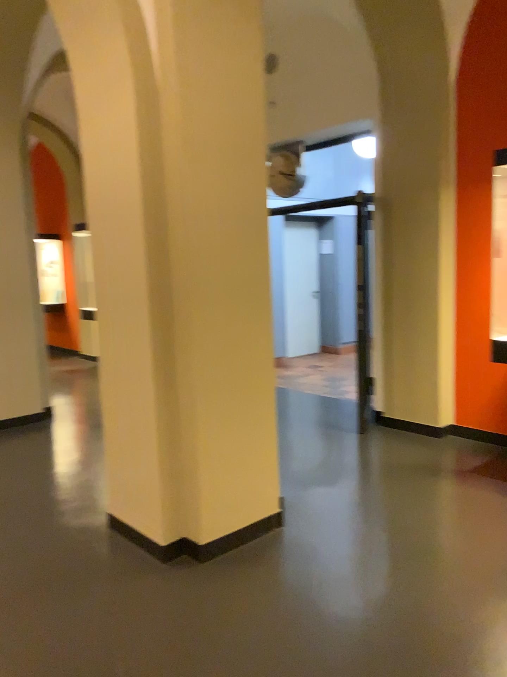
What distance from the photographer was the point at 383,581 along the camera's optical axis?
8.25 feet

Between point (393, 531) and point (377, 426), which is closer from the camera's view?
point (393, 531)

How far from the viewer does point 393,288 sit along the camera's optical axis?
4.71 m

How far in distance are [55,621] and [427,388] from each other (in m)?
3.25

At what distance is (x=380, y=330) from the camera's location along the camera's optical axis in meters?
4.75

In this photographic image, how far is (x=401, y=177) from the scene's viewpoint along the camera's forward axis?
4.54 metres

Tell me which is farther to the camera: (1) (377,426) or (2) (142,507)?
(1) (377,426)

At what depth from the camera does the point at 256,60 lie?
9.10ft

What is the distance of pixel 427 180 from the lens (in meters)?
4.41

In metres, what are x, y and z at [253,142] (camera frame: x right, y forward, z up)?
(0.01, 2.80, 0.94)

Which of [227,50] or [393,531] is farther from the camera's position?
[393,531]

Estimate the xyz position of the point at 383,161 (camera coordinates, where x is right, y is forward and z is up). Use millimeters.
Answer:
(1075, 4641, 1396)

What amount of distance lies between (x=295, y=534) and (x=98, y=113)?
2.37m

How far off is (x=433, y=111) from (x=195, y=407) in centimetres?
309

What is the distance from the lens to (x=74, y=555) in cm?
285

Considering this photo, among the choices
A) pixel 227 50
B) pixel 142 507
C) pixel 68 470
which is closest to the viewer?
pixel 227 50

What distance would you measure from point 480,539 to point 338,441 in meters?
1.73

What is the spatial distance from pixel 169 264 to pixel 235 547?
146 centimetres

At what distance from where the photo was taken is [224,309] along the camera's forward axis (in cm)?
275

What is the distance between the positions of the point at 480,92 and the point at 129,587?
4030 millimetres

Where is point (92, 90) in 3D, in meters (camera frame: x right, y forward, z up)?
(-0.78, 2.73, 1.17)

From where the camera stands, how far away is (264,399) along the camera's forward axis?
298 centimetres

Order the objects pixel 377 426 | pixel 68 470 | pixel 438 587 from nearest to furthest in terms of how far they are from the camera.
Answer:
pixel 438 587
pixel 68 470
pixel 377 426
